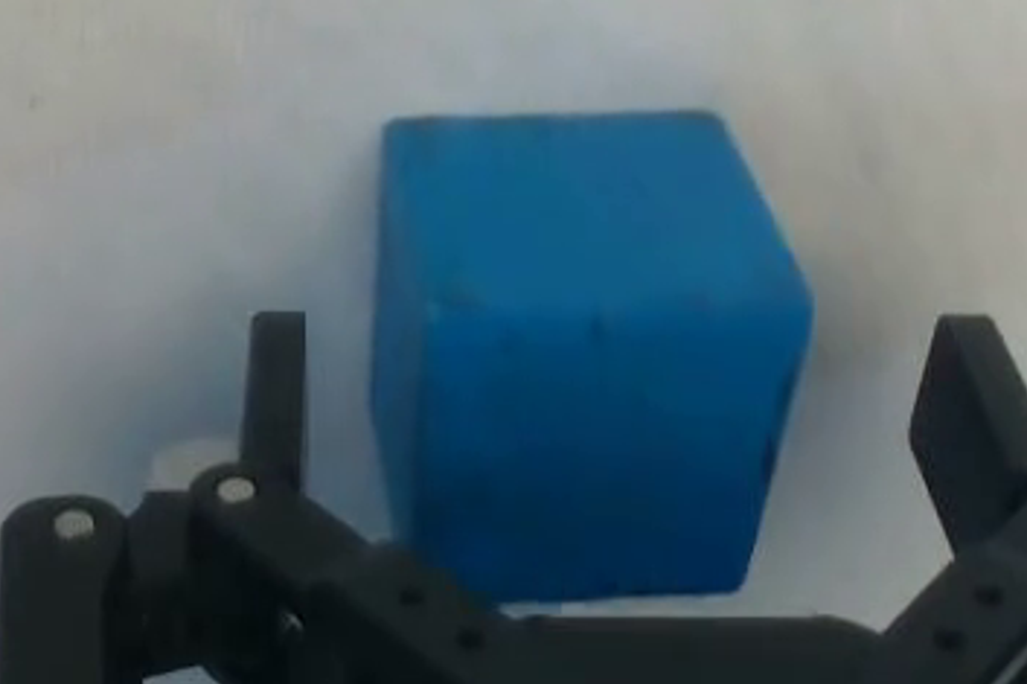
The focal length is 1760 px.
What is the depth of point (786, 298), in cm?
21.6
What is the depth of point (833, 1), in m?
0.245
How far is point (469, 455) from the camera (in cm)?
22.4
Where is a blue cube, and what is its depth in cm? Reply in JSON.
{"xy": [583, 336], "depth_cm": 21.4}
